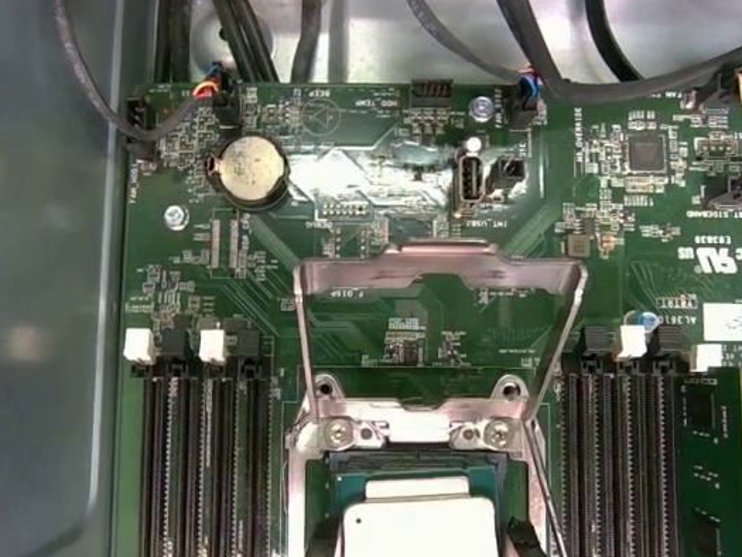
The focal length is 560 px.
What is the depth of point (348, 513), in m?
0.15
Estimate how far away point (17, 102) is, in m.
0.12
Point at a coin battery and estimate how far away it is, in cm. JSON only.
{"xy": [248, 167], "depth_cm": 16.9}
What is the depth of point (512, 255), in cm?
17.2
